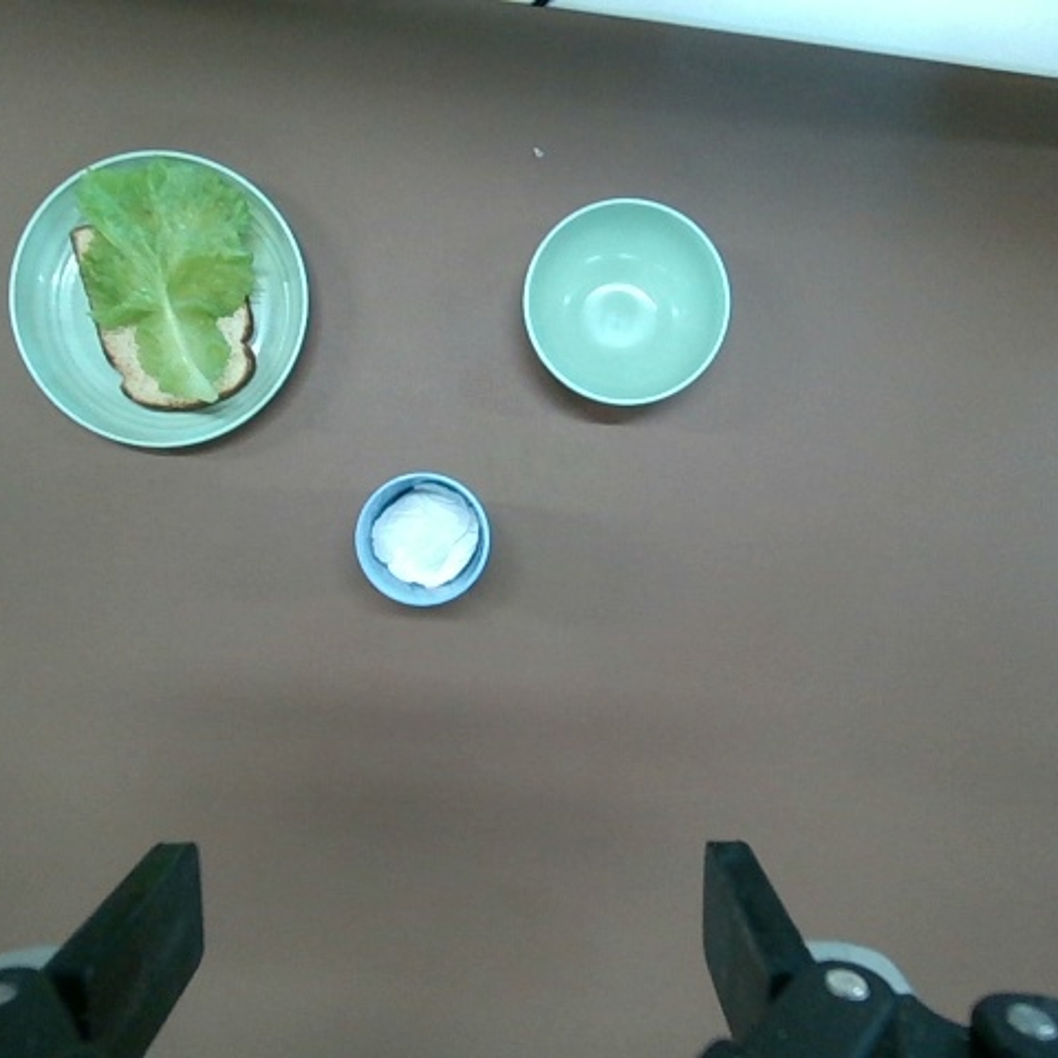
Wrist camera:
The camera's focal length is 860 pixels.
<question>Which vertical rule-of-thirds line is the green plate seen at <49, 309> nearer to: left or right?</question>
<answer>Left.</answer>
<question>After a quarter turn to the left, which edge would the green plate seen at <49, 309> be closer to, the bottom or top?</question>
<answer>Bottom.</answer>
